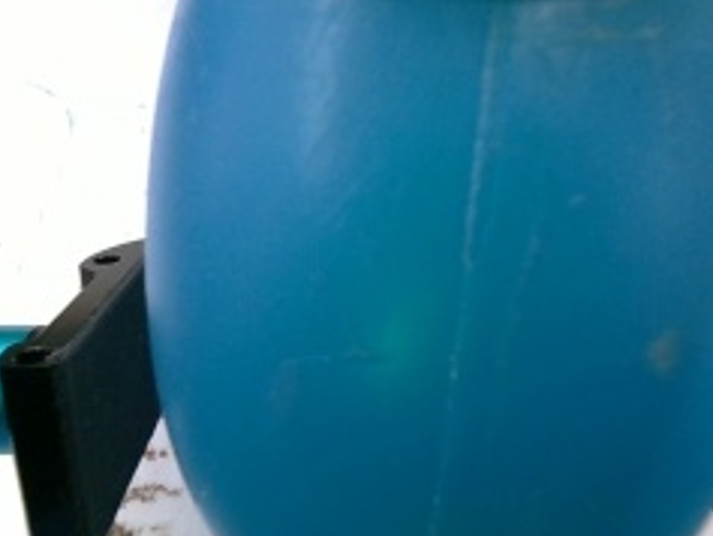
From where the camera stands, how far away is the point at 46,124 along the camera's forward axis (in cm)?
25.6

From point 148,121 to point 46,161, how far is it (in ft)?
0.136

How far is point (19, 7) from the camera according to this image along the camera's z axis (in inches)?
11.32

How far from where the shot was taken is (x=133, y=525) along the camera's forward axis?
0.186 meters

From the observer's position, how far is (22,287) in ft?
0.731

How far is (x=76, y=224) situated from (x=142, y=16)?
106 millimetres

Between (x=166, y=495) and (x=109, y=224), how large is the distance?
9.9cm

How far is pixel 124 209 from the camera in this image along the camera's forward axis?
23.6 cm

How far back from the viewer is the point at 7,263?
227mm

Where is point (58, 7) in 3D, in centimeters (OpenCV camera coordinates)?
(-13.3, -11.6, 28.7)

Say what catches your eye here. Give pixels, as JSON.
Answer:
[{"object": "blue bottle", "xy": [470, 251]}]

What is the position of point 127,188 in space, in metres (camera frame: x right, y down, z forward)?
(-0.085, -0.030, 0.241)

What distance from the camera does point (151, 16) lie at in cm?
28.2

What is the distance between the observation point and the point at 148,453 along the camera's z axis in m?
0.195
